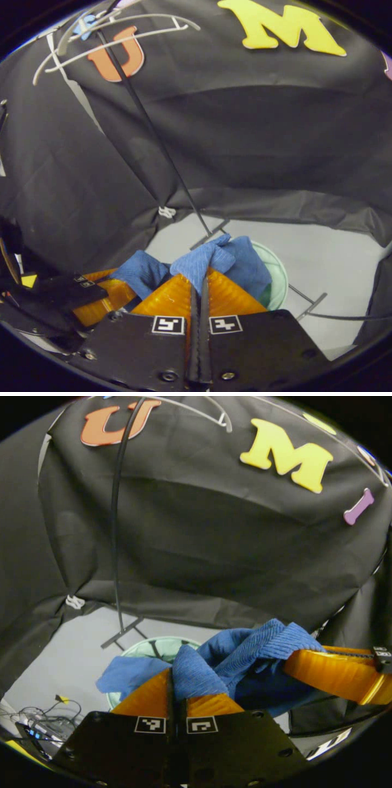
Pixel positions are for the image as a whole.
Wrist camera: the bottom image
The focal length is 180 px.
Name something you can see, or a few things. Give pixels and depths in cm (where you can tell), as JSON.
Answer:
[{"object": "thin black rack pole", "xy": [114, 532]}, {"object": "laundry hamper", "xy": [152, 647]}, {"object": "black cloth wall", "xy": [212, 537], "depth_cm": 58.4}, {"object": "pale grey floor", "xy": [70, 662], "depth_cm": 59.8}]

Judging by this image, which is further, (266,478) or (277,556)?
(277,556)

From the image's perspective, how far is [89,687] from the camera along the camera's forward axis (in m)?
0.546

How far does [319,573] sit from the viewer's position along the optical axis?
2.053 feet

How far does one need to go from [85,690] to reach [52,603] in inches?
20.51

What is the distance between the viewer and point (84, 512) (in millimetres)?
508

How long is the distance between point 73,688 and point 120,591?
1.959 ft

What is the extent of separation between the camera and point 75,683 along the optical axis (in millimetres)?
532

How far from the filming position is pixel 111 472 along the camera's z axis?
1.317ft

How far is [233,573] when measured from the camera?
695mm

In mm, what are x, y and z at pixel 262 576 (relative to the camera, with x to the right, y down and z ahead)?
(283, -72, 696)

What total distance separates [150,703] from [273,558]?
2.205 ft

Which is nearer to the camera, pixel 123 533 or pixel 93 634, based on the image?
pixel 123 533

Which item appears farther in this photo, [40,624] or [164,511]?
[40,624]

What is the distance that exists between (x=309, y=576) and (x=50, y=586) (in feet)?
3.963

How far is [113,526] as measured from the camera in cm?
41.7

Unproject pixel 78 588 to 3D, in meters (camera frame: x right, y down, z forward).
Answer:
(-0.586, -0.026, 0.726)

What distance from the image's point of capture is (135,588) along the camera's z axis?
794 millimetres
